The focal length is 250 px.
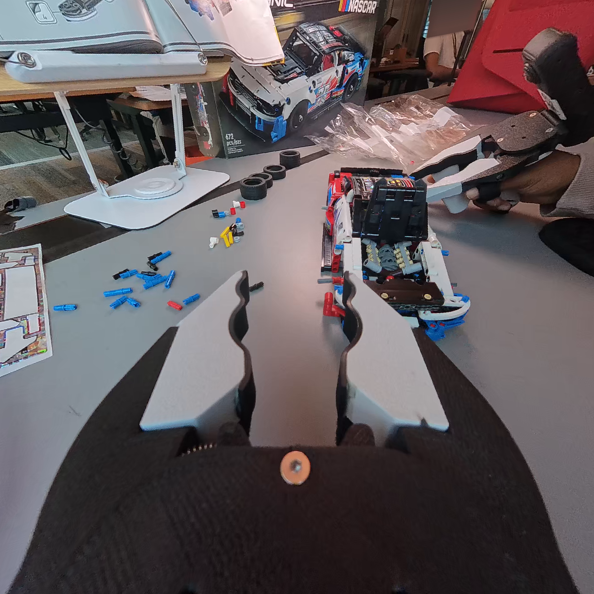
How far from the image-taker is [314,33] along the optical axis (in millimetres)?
496

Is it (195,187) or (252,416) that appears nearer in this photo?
(252,416)

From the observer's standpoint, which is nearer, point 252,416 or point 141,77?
point 252,416

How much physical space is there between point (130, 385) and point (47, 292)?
0.890ft

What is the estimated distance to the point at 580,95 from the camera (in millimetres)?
245

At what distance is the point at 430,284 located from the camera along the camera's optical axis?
194mm

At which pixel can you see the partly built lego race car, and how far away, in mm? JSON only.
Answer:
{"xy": [382, 244], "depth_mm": 247}

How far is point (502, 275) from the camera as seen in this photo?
27.5cm

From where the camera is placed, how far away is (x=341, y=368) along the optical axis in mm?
78

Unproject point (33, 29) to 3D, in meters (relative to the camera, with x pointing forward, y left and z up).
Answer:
(0.229, 0.241, 0.244)

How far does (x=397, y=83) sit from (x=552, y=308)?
3942 millimetres

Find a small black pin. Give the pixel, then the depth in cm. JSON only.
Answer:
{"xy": [256, 286], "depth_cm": 25.2}

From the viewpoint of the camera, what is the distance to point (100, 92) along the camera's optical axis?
1.164m

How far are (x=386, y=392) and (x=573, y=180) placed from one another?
1.298 ft

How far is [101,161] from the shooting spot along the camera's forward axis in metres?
2.634

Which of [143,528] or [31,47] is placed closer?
[143,528]

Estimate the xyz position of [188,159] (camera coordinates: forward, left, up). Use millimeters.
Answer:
(1368, 593, 751)

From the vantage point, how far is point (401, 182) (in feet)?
0.743

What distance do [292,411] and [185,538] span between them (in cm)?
13.5
